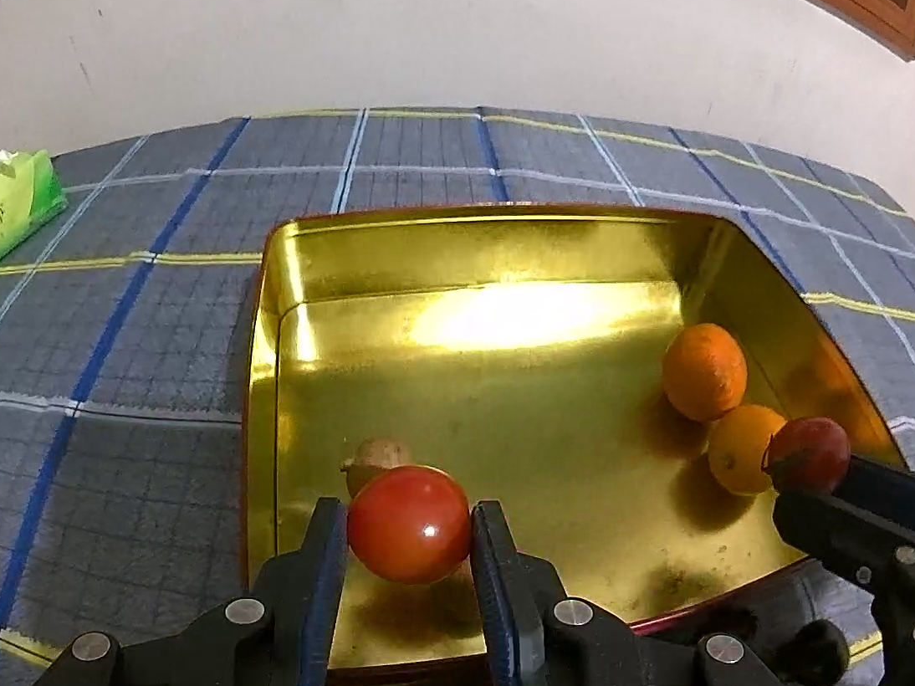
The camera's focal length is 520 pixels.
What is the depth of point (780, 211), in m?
0.347
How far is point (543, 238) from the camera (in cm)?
23.2
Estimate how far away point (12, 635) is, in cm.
13.2
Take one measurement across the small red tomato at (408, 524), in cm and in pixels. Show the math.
True span ≈ 2.7 cm
Opposite edges: (408, 465), (408, 583)
Span in pixels = 583 − 465 = 118 px
